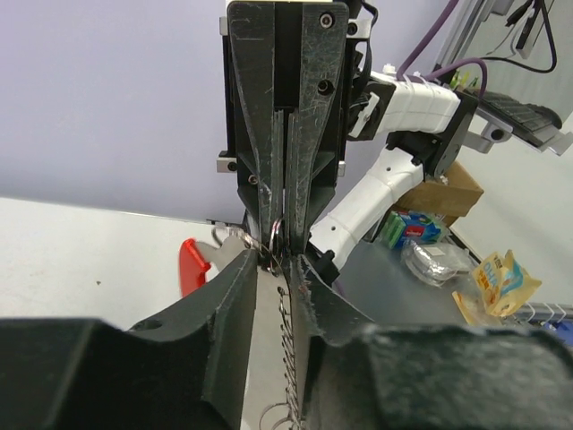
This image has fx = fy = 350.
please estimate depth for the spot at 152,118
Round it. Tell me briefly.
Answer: About 66 cm from the camera.
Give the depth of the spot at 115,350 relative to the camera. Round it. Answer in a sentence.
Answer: I'd say 4 cm.
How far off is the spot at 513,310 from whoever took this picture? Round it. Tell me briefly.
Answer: Roughly 65 cm from the viewpoint.
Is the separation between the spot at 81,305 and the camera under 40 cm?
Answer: no
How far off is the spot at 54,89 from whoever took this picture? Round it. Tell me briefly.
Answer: Approximately 60 cm.
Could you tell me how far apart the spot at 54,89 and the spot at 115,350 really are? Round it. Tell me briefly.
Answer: About 72 cm.
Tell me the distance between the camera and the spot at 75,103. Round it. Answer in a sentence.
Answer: The camera is 62 cm from the spot at 75,103.
